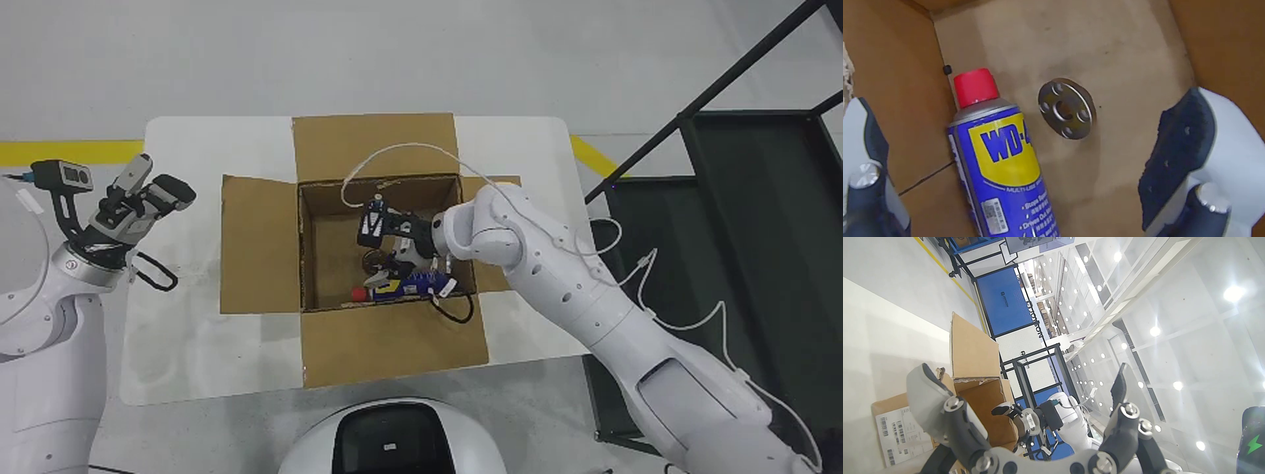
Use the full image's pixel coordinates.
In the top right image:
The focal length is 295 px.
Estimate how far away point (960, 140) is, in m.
0.225
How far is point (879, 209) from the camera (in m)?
0.077
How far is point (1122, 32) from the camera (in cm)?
26.8
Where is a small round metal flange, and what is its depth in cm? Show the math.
Pixel: (1065, 109)
Edge pixels: (1043, 84), (1090, 130)
Size in the image = sqrt((1090 - 1043)^2 + (130 - 84)^2) = 66 px
Actual size ≈ 5.4 cm
Depth = focal length * actual size / size in the image = 295 * 5.4 / 66 = 24.1 cm
